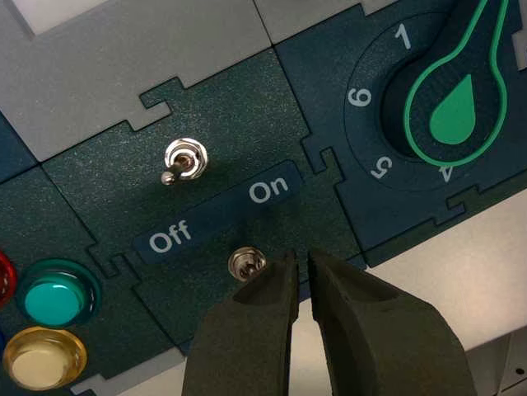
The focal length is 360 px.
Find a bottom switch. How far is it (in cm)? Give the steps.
Location: (246, 264)
Edges: (231, 275), (259, 250)
Size in pixels = √((259 − 231)² + (275 − 250)²) = 38 px
Physical size ≈ 1.6 cm
Depth = focal length × physical size / size in pixels = 360 × 1.6 / 38 = 15.2 cm
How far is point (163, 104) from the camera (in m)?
0.133
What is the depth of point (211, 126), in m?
0.138
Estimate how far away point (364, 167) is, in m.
0.154
